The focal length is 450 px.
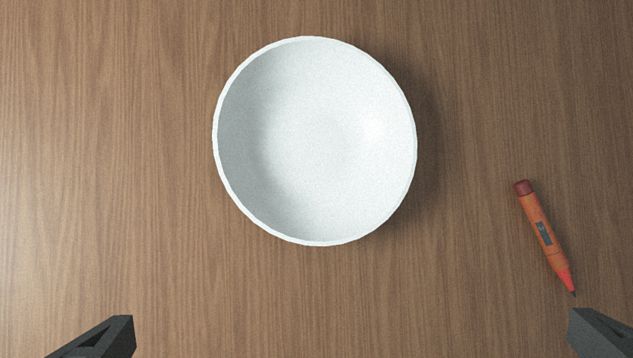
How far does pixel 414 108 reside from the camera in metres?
0.379

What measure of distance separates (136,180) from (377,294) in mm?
199

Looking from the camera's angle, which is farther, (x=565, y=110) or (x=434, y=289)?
(x=565, y=110)

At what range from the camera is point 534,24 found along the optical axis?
0.423 m

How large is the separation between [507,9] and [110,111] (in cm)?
35.5

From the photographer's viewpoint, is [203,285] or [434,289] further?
[434,289]

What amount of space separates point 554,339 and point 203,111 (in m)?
0.353

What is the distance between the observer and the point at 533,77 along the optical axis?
0.416m

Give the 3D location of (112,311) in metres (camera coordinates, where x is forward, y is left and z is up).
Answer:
(0.300, 0.137, -0.089)

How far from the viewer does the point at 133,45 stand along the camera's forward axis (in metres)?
0.322

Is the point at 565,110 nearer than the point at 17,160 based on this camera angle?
No

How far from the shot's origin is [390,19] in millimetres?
381

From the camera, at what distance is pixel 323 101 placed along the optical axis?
1.156ft

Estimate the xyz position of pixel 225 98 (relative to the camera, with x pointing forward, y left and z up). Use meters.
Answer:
(0.299, 0.060, 0.053)

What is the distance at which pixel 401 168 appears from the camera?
1.099 feet

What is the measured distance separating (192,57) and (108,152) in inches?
3.60

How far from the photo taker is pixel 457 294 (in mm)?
371
